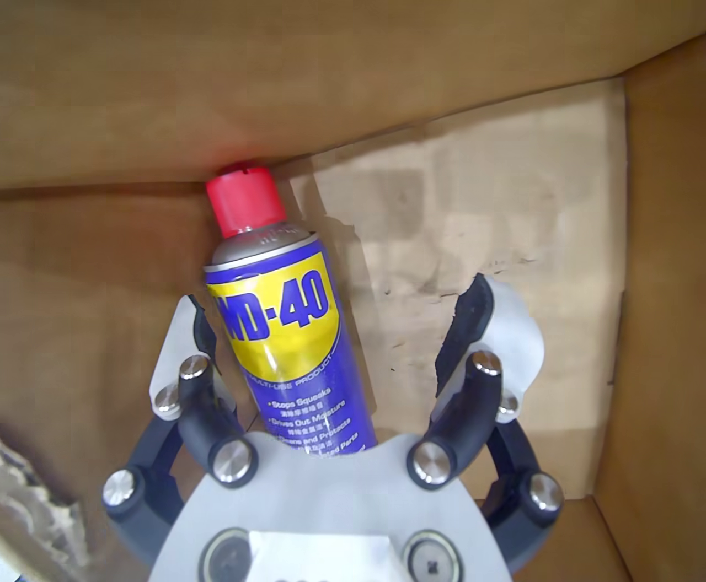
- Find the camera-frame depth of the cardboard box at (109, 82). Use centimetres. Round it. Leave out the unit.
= 4
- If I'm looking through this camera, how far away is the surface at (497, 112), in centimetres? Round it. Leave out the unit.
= 12
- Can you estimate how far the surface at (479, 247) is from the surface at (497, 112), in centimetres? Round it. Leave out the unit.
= 7
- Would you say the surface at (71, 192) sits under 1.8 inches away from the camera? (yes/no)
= no
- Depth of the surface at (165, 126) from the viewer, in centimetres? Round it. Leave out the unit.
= 6
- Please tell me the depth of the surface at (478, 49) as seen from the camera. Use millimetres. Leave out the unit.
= 61
